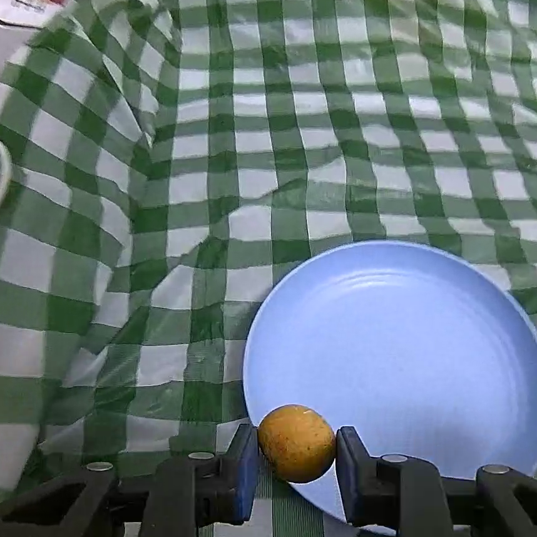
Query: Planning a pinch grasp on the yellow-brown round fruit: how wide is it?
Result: 2.2 cm
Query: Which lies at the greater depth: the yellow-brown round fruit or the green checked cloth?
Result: the green checked cloth
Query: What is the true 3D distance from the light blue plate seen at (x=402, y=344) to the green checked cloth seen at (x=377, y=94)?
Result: 29.8 cm
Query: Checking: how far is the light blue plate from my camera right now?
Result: 30.6 cm
